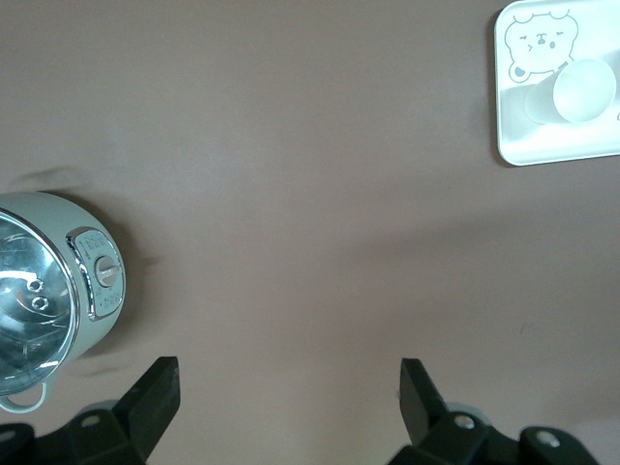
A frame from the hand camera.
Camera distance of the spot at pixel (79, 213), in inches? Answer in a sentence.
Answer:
The spot at pixel (79, 213) has a depth from the camera of 20 in.
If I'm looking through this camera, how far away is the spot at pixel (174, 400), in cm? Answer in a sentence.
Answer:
The distance from the camera to the spot at pixel (174, 400) is 15 cm.
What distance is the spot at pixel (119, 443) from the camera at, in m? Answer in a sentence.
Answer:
From the lens, the spot at pixel (119, 443) is about 0.10 m away.
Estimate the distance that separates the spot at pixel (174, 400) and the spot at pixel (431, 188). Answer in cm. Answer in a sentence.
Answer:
The spot at pixel (431, 188) lies at a distance from the spot at pixel (174, 400) of about 49 cm.
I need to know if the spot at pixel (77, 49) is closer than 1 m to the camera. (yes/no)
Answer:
yes
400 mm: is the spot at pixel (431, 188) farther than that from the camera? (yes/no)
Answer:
yes
